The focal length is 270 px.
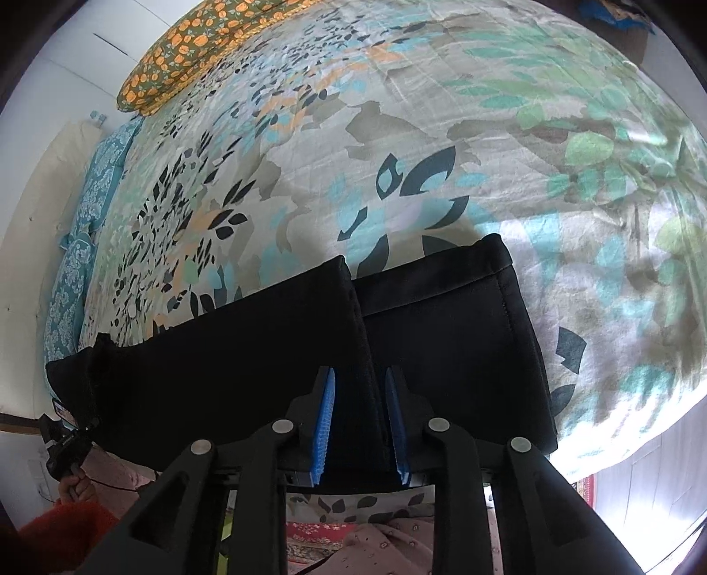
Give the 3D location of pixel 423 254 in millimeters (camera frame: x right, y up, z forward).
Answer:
(43, 32, 174)

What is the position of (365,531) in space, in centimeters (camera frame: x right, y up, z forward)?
(0.5, -15.3, 13.6)

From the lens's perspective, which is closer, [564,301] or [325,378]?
[325,378]

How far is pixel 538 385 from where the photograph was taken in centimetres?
11.6

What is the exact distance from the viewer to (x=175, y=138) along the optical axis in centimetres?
47.4

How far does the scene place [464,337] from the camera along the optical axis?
139 mm

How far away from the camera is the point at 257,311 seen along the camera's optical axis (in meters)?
0.195

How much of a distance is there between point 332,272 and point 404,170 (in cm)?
10.4

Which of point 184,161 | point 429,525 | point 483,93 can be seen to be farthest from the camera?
point 184,161

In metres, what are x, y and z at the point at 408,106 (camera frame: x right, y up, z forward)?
(0.050, 0.193, 0.211)

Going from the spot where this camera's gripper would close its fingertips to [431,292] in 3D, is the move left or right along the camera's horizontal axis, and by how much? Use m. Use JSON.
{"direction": "right", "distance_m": 0.041}

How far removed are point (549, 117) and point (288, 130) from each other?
0.928 feet

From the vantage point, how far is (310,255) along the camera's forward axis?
210mm

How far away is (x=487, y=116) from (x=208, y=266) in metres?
0.317

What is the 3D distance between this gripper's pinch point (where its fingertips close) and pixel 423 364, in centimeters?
4.0

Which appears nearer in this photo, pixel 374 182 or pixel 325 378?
pixel 325 378

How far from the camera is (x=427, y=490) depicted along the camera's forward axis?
5.28 inches

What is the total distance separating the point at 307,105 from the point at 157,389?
39.4cm

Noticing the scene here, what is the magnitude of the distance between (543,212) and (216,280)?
0.971ft

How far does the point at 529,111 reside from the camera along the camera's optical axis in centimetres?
15.6

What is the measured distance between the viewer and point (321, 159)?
0.237 metres

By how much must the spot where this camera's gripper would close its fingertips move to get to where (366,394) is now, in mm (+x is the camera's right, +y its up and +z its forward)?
(4, -13, 13)

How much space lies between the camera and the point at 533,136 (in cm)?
15.2

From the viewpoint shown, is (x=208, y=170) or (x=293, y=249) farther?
(x=208, y=170)

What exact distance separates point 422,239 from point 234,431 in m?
0.201

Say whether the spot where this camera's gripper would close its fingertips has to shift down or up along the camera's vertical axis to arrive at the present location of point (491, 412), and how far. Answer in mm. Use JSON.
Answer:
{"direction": "down", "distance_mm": 22}

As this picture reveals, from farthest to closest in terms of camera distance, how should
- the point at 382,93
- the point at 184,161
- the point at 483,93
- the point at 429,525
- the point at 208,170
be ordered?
1. the point at 184,161
2. the point at 208,170
3. the point at 382,93
4. the point at 483,93
5. the point at 429,525
